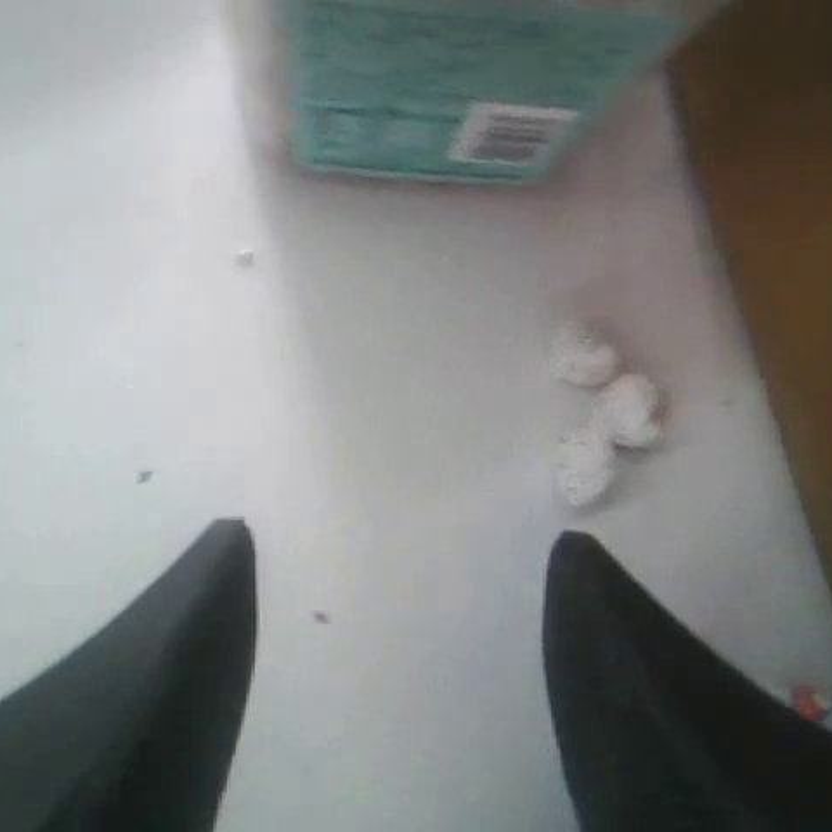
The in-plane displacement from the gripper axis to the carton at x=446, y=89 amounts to 0.9 centimeters to the right and 6.6 centimeters up.
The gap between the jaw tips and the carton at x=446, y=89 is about 10.1 centimeters.
